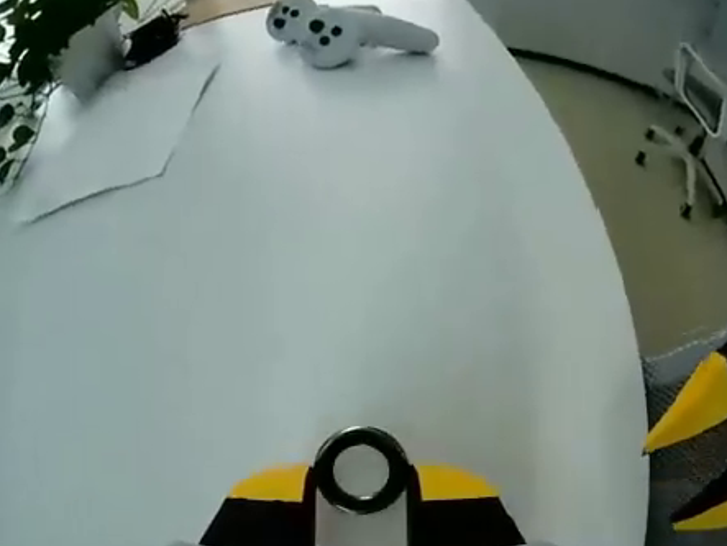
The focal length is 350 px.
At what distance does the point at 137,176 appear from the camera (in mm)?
251

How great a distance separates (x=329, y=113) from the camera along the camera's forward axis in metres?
0.253

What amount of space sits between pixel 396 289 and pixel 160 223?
0.571 feet

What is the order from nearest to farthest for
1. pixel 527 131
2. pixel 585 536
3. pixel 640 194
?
pixel 585 536
pixel 527 131
pixel 640 194

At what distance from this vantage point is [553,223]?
189 millimetres

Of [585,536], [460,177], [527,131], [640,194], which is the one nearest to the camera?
[585,536]

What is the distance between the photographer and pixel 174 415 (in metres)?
0.153

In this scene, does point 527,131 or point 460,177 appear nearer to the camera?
point 460,177

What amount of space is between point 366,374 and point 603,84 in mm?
2367

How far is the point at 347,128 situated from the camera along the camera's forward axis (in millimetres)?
242

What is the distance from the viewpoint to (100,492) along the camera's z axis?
131 mm

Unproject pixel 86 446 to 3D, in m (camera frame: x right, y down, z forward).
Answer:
(-0.175, 0.103, 0.145)

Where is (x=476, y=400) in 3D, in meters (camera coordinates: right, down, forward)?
(0.053, 0.058, 0.147)

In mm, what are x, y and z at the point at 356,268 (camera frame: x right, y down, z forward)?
(-3, -3, 185)

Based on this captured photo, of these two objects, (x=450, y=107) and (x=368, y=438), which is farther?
(x=450, y=107)

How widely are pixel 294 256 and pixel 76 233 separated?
22.4 cm

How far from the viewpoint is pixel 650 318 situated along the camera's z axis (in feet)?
2.833

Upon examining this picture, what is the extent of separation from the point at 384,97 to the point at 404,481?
0.265 m

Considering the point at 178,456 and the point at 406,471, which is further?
the point at 178,456

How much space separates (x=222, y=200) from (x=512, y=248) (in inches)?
7.32

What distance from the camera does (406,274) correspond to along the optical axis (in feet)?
0.592

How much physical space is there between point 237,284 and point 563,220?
0.199 metres

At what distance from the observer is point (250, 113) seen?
0.880 feet
